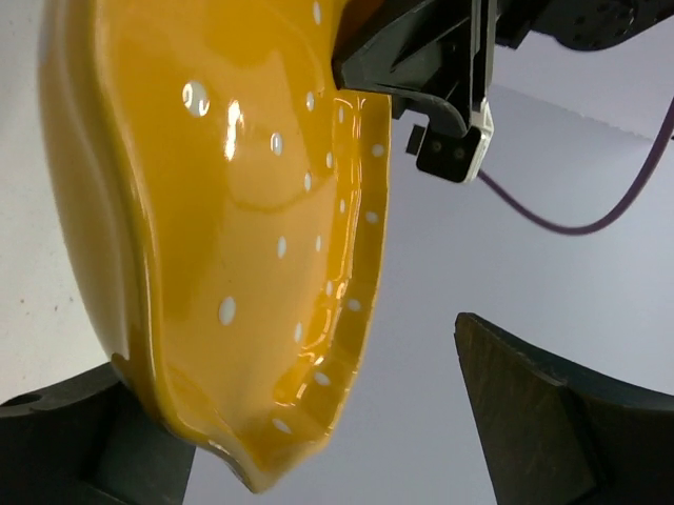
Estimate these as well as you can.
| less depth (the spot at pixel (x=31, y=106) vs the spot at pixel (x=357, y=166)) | the spot at pixel (x=357, y=166) |
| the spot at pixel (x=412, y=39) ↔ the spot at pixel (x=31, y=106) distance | 29.3 cm |
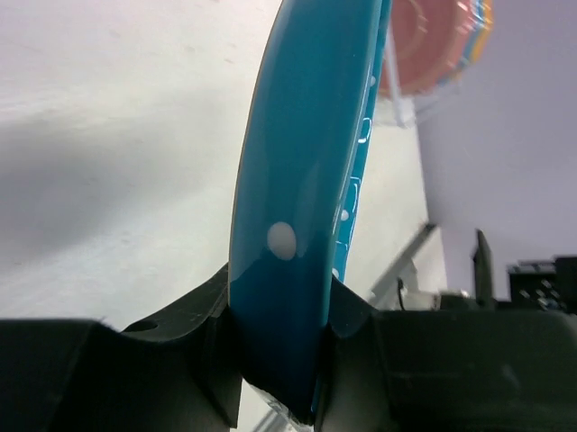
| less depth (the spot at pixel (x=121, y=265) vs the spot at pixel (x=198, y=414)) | the spot at pixel (x=198, y=414) |
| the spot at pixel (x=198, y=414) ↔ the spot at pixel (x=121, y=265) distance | 26.2 cm |
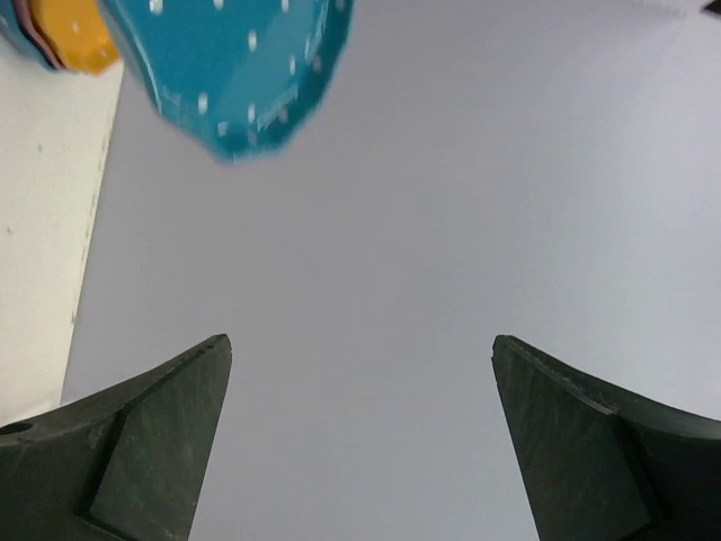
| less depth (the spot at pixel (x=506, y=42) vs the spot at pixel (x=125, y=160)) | the spot at pixel (x=125, y=160) |
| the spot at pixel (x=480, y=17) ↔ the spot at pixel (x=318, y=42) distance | 53.7 cm |
